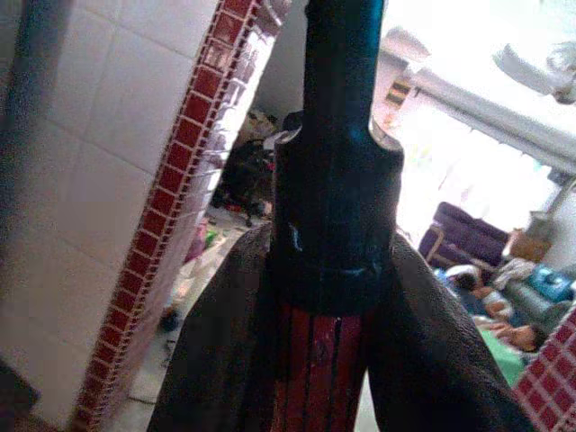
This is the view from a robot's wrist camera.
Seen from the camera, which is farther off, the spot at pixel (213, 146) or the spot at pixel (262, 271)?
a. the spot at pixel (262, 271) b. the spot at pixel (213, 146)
b.
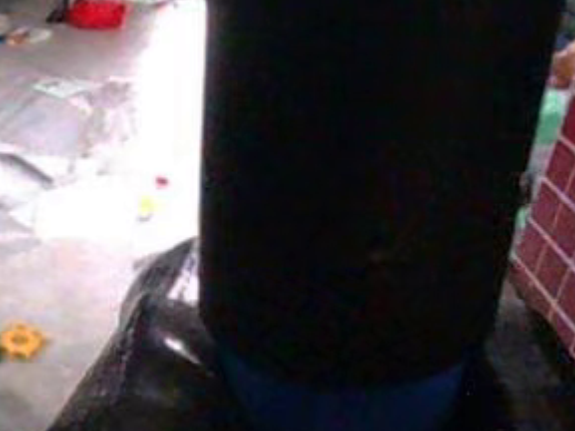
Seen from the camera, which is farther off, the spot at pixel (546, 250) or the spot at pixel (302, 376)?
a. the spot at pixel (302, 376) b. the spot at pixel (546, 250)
b.
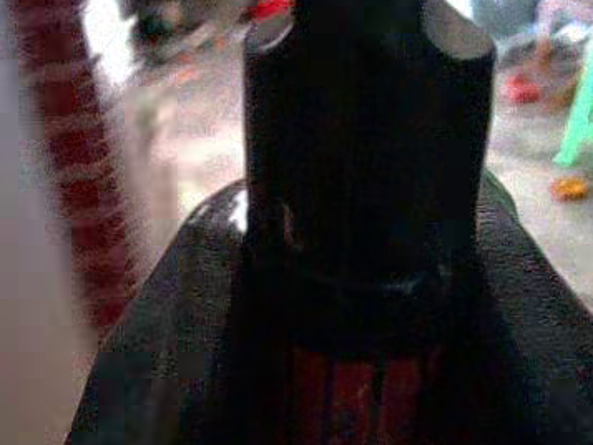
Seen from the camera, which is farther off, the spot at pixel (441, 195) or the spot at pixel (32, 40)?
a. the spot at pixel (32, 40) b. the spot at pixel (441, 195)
a.
